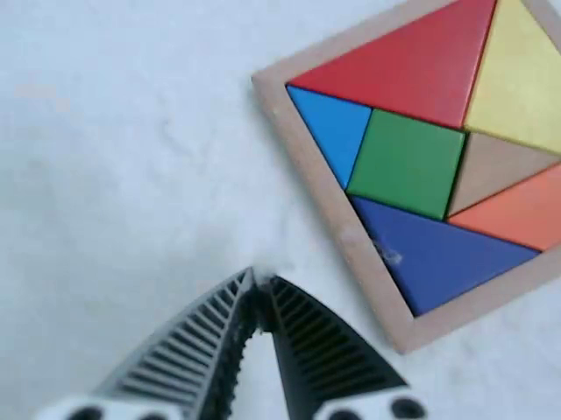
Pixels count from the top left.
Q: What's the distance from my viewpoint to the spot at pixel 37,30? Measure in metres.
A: 0.180 metres
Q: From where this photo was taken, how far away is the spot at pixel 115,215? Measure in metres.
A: 0.158 metres
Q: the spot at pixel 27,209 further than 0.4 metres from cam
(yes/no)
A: No
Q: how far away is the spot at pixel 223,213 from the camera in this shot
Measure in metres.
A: 0.155 metres
